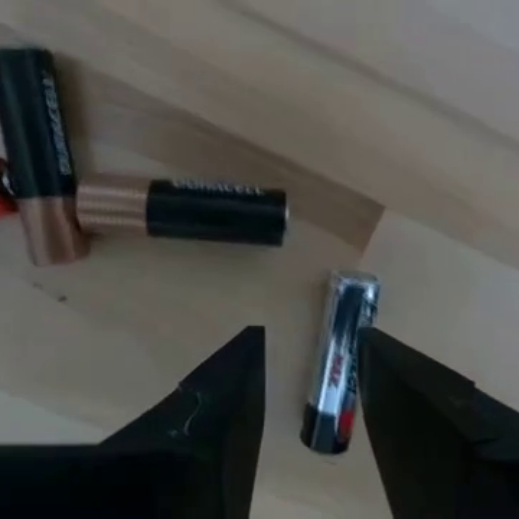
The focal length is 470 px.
Operator: How far apart sideways are the gripper tips and the black-and-silver battery @ x=329, y=415, and in what direction in cm? Just the number. Use signs: + is right.
Robot: +0.5
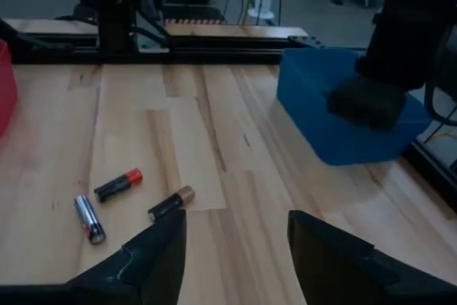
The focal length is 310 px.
Operator: How far apart sideways are the gripper tips and the black-and-silver battery, and in what direction in cm? Just the number. Use signs: + is right.
Robot: -10.9
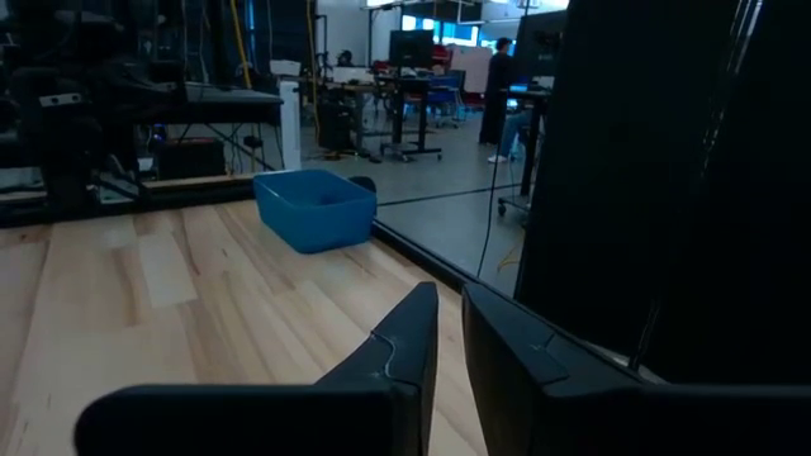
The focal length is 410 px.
Operator: How far apart sideways are the gripper tips and the blue tray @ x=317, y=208, and in what direction in cm? Just the number. Positive means right.
Robot: -12.6
